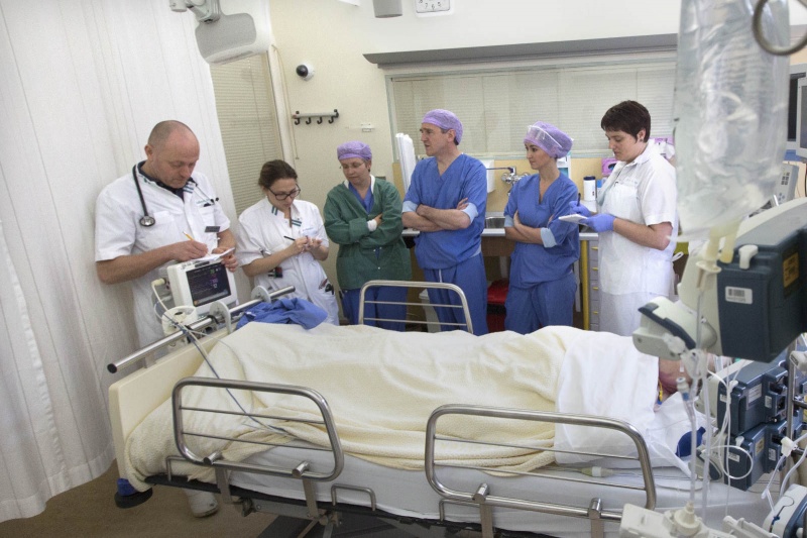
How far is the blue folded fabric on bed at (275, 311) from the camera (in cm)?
244.9
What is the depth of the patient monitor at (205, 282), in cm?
225.8
